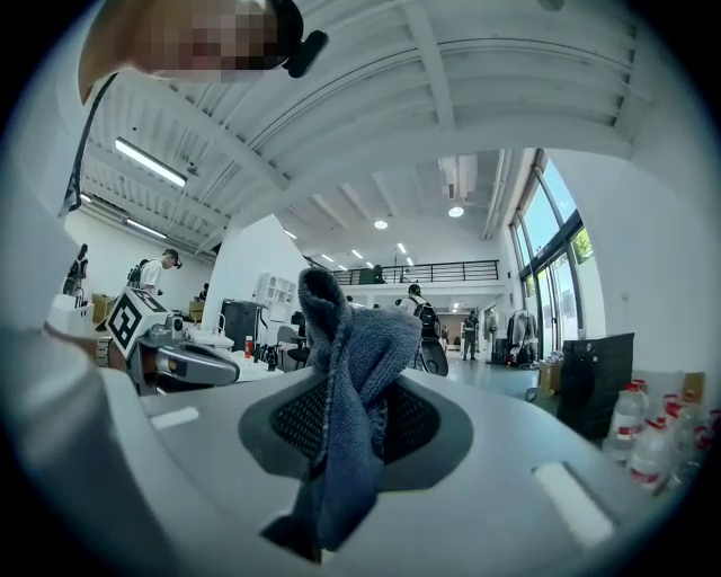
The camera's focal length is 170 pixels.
Question: What is the depth value of the spot at pixel (475,144)?
Answer: 102 centimeters

Question: What is the depth value of the spot at pixel (509,210)?
Answer: 403 centimeters

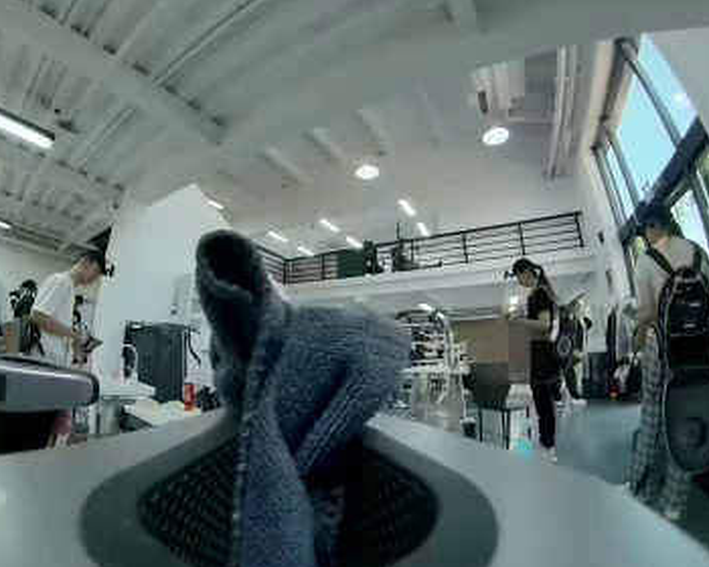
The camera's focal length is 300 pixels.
Question: What is the depth value of the spot at pixel (138,318)?
Answer: 302 centimeters

Question: What is the depth value of the spot at pixel (501,165)?
Answer: 690 centimeters

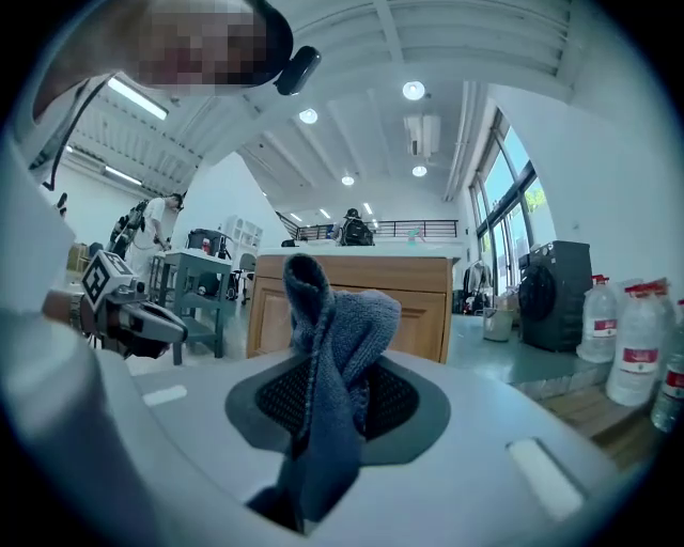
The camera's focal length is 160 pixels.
Question: What is the depth value of the cabinet seen at (428,306)?
Answer: 30 centimeters

Question: What is the depth value of the spot at pixel (374,275)?
Answer: 35 centimeters

